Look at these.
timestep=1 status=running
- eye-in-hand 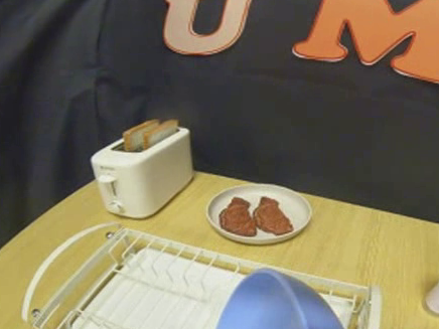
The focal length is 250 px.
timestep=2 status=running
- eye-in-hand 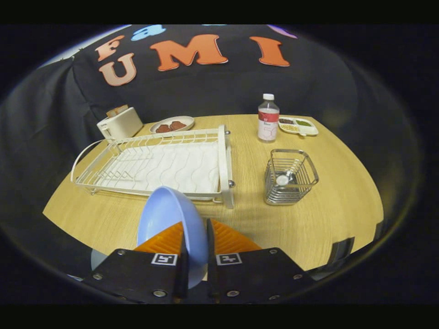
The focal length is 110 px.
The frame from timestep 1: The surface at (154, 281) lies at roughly 42.8 centimeters from the camera.
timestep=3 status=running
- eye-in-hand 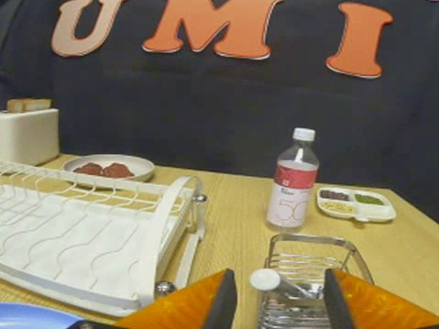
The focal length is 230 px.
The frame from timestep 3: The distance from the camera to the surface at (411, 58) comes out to 54.6 centimeters.
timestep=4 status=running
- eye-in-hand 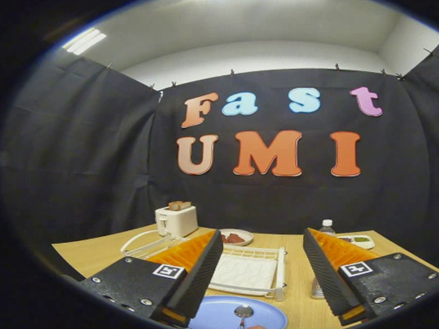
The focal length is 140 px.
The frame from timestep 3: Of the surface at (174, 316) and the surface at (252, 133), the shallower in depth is the surface at (174, 316).
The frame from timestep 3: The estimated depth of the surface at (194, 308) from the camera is 9.4 centimeters.
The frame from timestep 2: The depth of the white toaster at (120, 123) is 42.6 centimeters.
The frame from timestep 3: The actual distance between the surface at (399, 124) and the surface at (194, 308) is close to 79.0 centimeters.
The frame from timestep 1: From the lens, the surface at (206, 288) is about 38.4 centimeters away.
